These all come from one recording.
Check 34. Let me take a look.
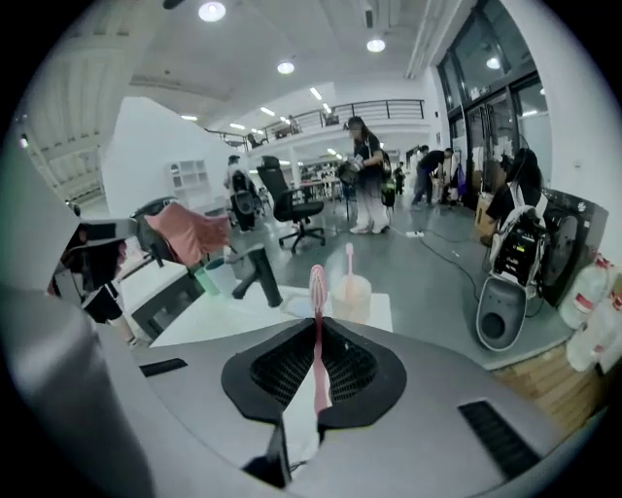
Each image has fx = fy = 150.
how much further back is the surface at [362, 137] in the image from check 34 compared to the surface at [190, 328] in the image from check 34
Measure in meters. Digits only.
1.1
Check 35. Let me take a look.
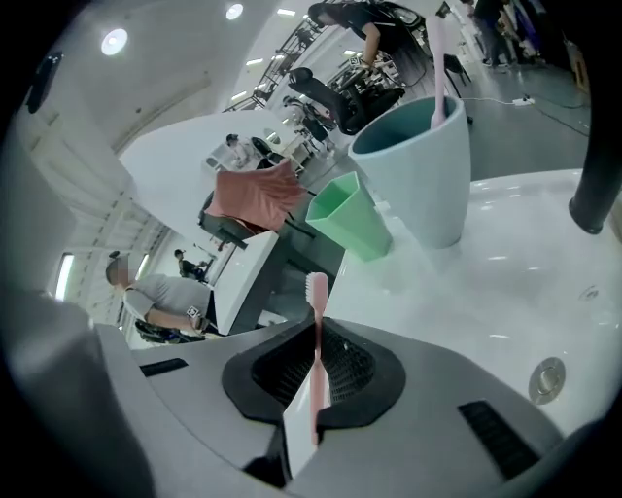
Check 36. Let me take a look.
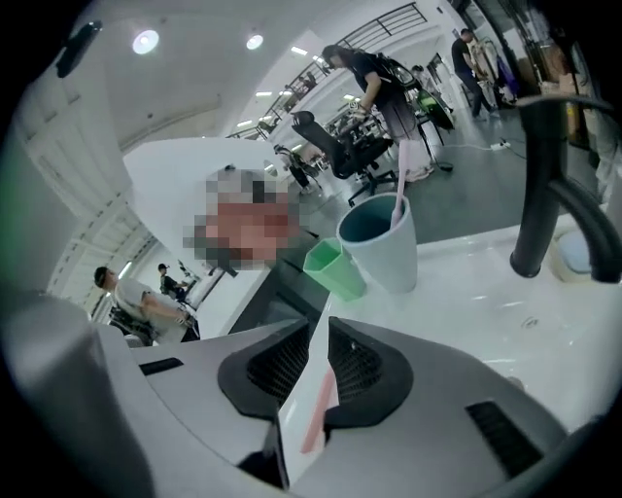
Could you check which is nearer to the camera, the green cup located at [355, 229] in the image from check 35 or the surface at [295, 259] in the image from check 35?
green cup located at [355, 229] in the image from check 35
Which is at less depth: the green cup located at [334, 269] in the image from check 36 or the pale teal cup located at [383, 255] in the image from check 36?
pale teal cup
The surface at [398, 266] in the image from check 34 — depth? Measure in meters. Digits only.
1.2
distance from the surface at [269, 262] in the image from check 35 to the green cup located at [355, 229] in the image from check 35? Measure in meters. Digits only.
0.5
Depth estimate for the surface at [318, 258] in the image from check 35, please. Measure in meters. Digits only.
1.1
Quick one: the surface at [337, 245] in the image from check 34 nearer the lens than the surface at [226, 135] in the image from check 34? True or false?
true
